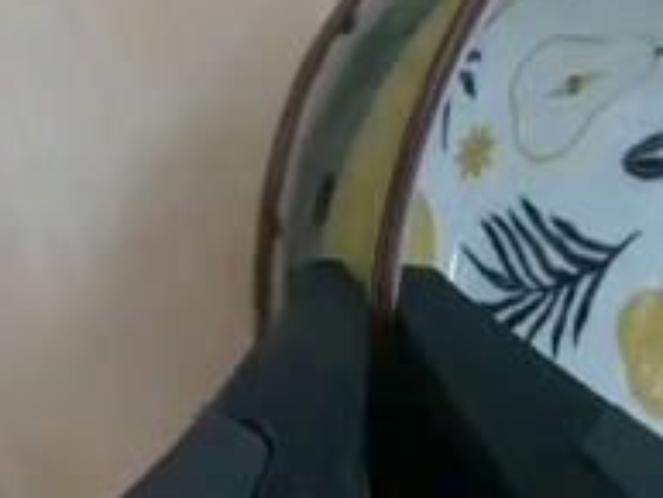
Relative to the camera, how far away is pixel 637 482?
68 millimetres

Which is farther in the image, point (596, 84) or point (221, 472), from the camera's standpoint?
point (596, 84)

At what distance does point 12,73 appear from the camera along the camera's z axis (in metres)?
0.17

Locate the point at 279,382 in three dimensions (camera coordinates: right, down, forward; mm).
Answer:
(-4, 9, 81)

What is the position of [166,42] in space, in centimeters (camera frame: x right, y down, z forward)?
(-2.7, -3.4, 17.8)

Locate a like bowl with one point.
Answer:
(334, 121)

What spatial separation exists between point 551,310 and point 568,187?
0.055 feet

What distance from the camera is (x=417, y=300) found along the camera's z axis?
0.10 meters

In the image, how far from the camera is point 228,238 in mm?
178

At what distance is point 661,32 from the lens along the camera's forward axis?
0.500 feet

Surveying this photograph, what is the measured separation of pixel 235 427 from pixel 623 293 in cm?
9.4

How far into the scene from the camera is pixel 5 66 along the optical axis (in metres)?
0.17

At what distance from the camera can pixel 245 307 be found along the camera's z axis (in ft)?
0.58

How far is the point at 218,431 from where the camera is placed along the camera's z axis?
0.07 m

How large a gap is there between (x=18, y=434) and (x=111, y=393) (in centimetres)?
1.5

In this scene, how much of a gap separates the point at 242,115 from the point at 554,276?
60 millimetres
